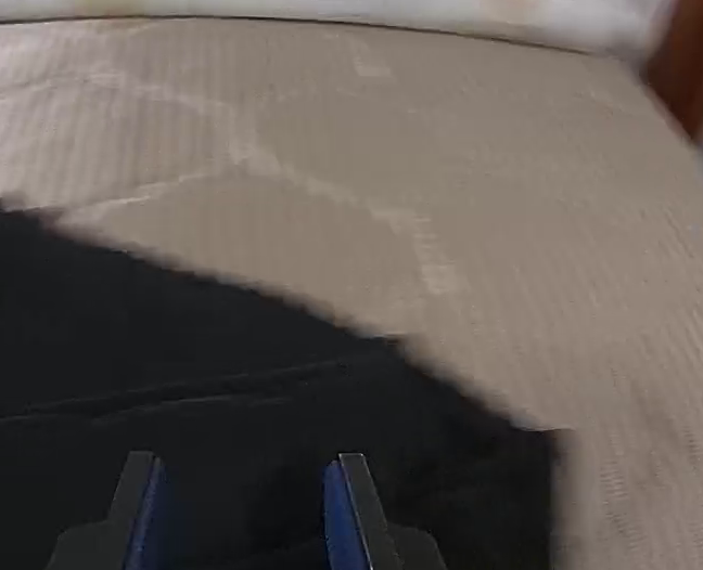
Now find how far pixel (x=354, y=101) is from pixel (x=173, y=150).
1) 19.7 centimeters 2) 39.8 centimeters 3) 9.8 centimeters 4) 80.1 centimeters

3

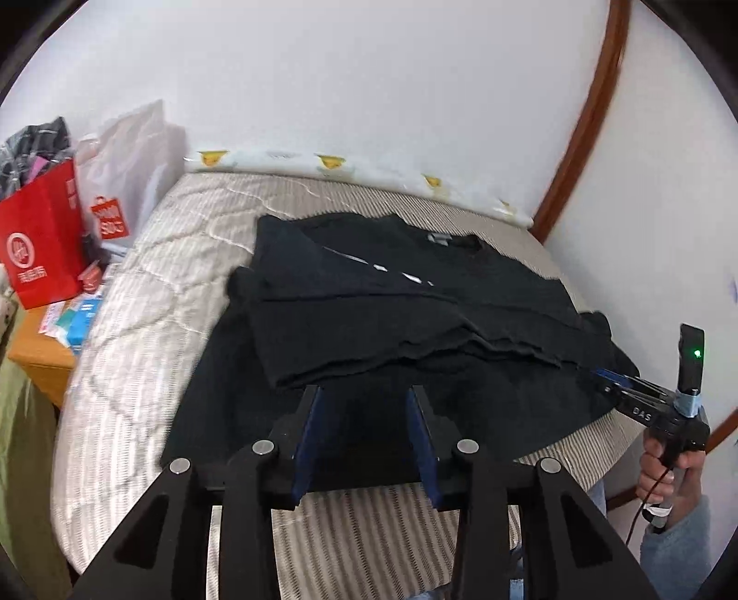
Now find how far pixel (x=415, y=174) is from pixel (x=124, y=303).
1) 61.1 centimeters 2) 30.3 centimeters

1

